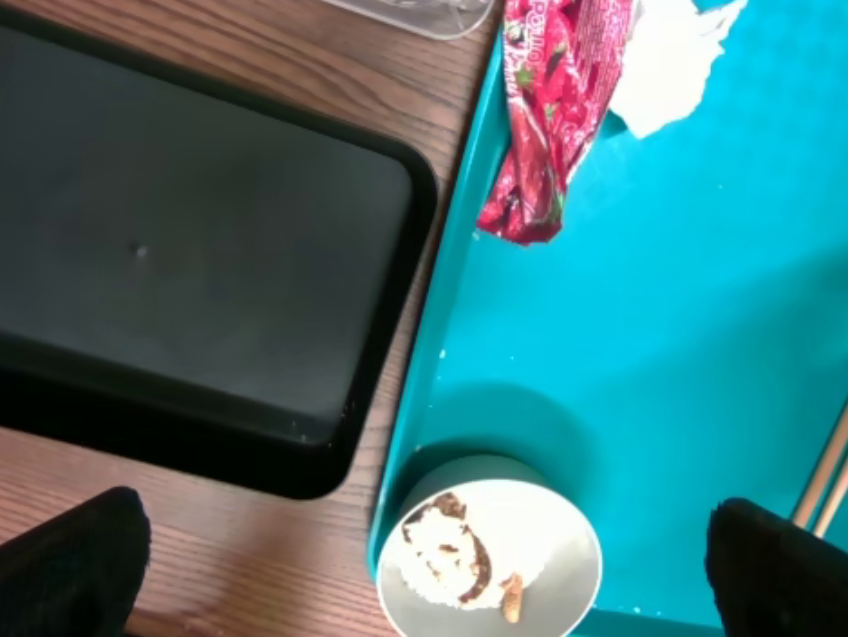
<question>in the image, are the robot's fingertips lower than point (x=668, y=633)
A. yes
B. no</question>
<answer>B. no</answer>
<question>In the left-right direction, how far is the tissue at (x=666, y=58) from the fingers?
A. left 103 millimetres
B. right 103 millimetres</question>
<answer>B. right 103 millimetres</answer>
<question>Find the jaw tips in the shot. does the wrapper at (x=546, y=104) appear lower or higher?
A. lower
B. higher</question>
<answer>B. higher</answer>
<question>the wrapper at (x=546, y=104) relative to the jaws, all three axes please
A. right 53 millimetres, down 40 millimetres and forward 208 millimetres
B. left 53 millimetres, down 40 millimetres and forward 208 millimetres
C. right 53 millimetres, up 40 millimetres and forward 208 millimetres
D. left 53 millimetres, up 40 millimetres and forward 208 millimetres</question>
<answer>C. right 53 millimetres, up 40 millimetres and forward 208 millimetres</answer>
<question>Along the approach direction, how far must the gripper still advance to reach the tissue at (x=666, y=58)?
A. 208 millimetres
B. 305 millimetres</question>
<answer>A. 208 millimetres</answer>
